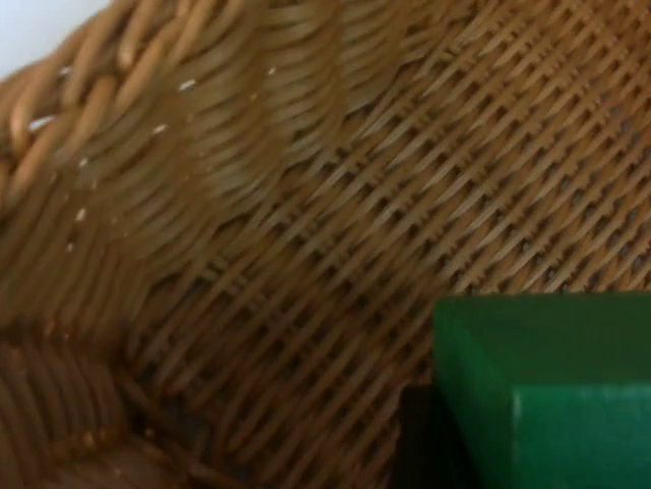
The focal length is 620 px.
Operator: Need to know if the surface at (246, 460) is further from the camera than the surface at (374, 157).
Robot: nope
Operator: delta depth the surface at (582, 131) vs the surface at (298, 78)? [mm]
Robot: about 56 millimetres
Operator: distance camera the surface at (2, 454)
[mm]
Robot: about 83 millimetres
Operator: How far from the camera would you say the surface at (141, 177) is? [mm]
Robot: about 114 millimetres
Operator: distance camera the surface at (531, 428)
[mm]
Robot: about 78 millimetres
